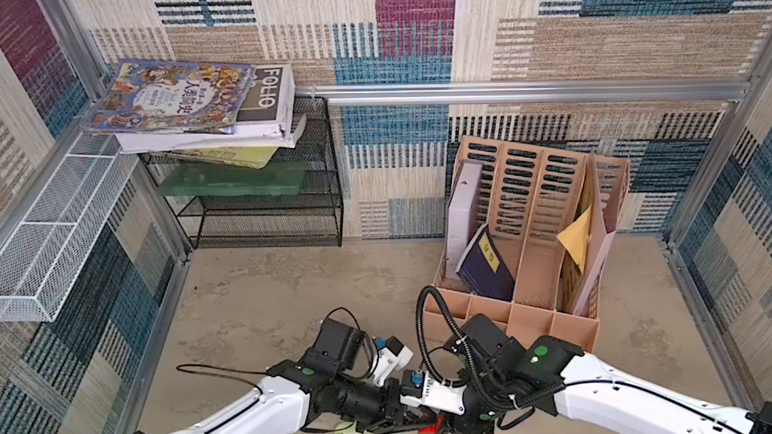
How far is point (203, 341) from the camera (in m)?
1.06
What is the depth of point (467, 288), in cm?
98.8
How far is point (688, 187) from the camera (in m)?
1.16
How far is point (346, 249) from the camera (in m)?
1.23
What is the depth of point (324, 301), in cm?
116.1
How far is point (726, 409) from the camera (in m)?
0.48
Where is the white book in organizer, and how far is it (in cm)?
(465, 204), 99.7 cm
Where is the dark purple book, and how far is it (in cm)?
(483, 268), 104.3 cm
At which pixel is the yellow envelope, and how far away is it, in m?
(575, 238), 0.879 m
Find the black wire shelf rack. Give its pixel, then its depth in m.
(222, 202), 1.169 m
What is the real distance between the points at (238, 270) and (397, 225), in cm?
38.3
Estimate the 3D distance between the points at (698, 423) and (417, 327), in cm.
35.1
